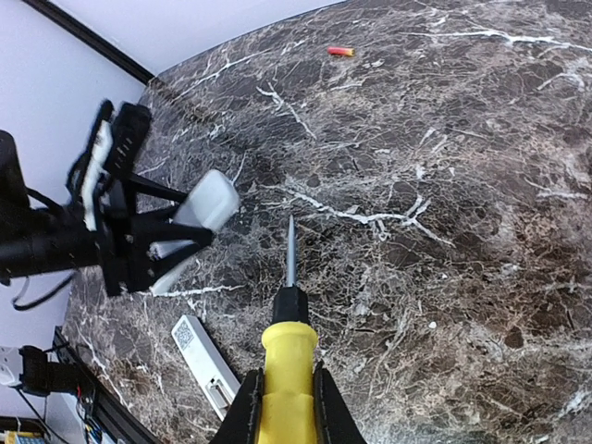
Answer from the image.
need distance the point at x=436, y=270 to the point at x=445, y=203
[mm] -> 60 mm
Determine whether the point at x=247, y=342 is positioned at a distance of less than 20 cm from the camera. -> no
